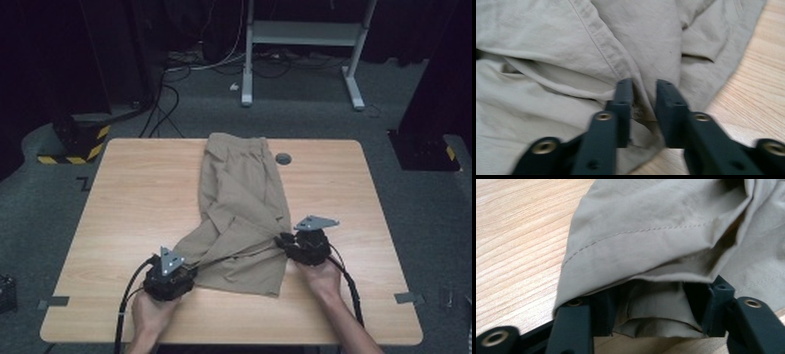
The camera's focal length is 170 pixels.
Q: For this image, is the camera closer to pixel <480, 239> or not, when compared with the trousers at <658, 220>?
A: no
Q: How much distance separates the camera from pixel <575, 218>? Reply in plain English.
A: The depth at pixel <575, 218> is 9.6 cm.
Q: Find the distance between pixel <555, 215> and the camera. Reply in plain English.
A: The distance between the camera and pixel <555, 215> comes out to 15.4 cm.
Q: If I'm looking through this camera, how far away is pixel <485, 327>? Reply in plain English.
A: From where the picture was taken, pixel <485, 327> is about 10.8 cm away.
Q: How far off is pixel <620, 214> from whoever took this picture? Reply in plain English.
A: Relative to the camera, pixel <620, 214> sits at a depth of 8.8 cm.
